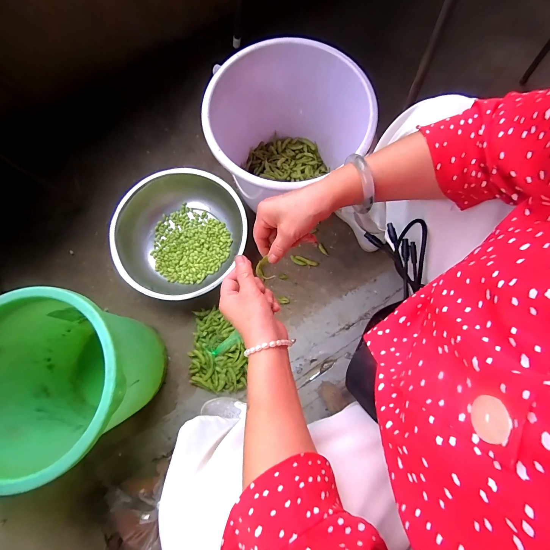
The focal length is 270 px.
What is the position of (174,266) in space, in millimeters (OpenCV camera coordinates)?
(-293, -26, 796)

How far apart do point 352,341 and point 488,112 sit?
1.940ft

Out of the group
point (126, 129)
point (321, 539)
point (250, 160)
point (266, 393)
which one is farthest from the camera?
point (126, 129)

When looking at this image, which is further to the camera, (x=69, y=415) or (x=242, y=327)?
(x=69, y=415)

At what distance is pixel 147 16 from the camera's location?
833 millimetres

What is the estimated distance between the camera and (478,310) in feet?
0.661

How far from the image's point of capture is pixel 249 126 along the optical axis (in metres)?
0.760

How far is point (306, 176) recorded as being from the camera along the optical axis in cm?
77.5

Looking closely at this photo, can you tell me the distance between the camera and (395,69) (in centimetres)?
106.5

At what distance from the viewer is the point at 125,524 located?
24.47 inches

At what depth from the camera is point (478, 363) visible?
17.3cm

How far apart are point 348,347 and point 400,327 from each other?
0.481 metres

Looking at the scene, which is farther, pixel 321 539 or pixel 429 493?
pixel 321 539

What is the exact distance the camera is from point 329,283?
2.635ft

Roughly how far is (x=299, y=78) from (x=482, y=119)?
19.58 inches

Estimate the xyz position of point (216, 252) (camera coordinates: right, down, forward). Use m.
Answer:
(-0.171, -0.065, 0.806)

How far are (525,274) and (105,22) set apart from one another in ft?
3.816

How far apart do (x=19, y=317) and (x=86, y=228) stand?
0.360 metres

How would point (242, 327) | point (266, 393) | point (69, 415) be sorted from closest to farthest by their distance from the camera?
point (266, 393) < point (242, 327) < point (69, 415)

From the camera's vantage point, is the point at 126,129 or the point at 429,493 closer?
the point at 429,493

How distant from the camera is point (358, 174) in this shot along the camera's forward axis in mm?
307

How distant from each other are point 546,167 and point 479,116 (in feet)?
0.312

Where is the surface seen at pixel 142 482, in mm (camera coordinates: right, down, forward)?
(-320, 500, 660)
